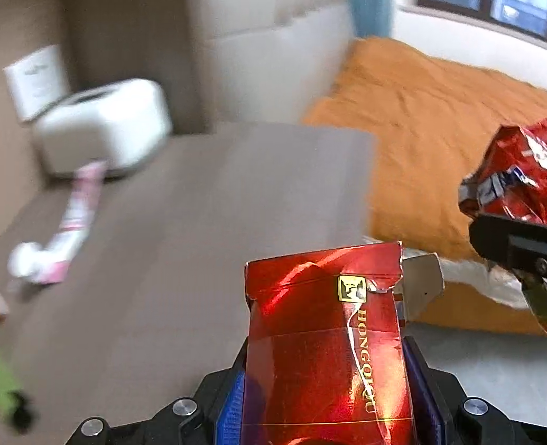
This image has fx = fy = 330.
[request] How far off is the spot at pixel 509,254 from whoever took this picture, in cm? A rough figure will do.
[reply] about 9 centimetres
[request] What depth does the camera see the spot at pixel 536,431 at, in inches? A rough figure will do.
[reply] about 2 inches
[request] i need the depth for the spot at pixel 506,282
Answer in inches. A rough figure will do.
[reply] about 24 inches
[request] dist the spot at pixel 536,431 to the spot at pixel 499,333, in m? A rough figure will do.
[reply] about 1.17 metres
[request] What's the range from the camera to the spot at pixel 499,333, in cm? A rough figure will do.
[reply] about 90 centimetres
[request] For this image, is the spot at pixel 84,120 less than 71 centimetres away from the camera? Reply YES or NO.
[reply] YES
